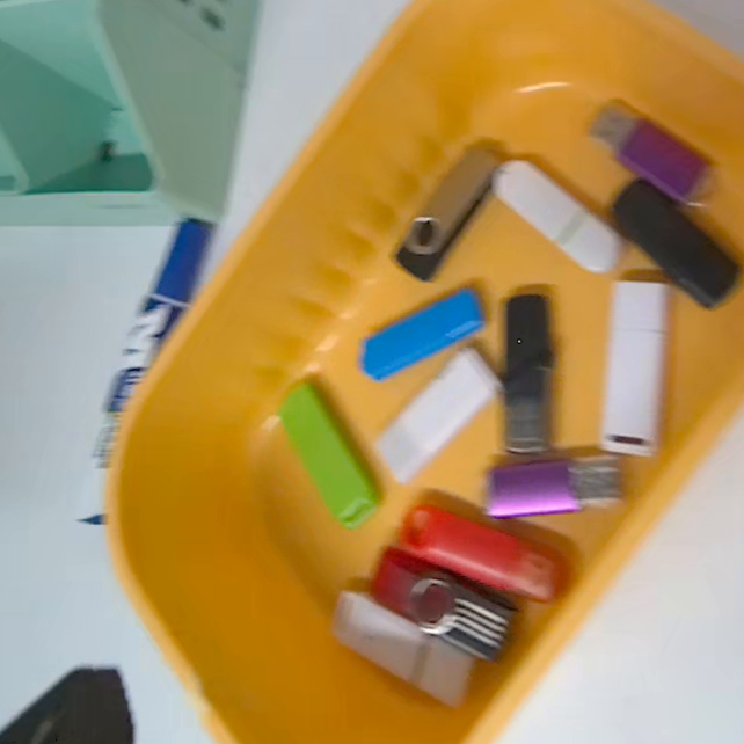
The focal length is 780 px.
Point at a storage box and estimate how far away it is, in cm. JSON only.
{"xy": [206, 520], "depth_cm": 30.1}
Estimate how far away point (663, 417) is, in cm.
27.0
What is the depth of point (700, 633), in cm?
25.2
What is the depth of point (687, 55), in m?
0.24
